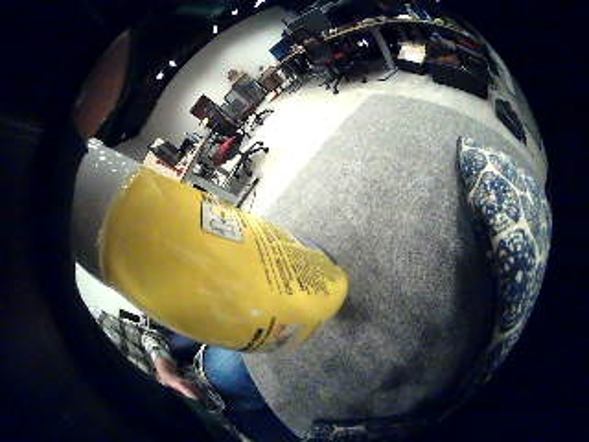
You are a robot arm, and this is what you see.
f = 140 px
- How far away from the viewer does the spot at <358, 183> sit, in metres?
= 0.135
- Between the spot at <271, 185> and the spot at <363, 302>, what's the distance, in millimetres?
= 1448
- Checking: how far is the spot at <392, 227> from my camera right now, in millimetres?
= 99
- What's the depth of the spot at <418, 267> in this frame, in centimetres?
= 7.5
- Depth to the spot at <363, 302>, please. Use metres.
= 0.089
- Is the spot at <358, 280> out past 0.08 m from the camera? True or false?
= true
